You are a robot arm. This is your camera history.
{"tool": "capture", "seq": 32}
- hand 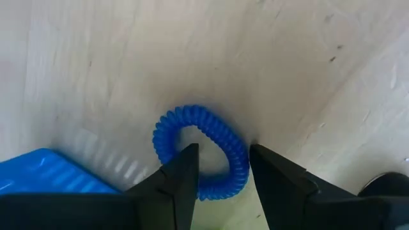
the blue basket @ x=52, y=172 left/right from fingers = left by 8.8 centimeters
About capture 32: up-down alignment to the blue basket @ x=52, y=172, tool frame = down by 0.7 centimeters
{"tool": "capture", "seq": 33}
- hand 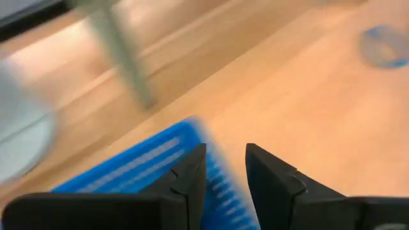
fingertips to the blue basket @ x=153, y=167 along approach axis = 6.9 centimeters
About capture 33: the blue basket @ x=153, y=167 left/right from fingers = left by 6.0 centimeters
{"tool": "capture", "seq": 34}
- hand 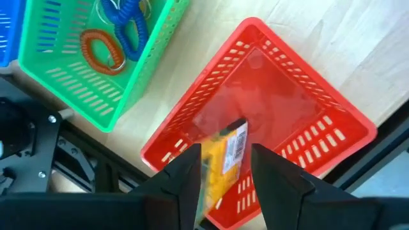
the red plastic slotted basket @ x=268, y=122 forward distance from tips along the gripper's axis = 9.5 centimeters
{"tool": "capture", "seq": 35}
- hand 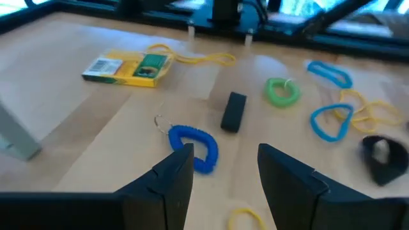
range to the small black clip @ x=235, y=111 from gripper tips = 12.4 centimeters
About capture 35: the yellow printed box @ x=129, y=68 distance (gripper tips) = 22.7 centimeters
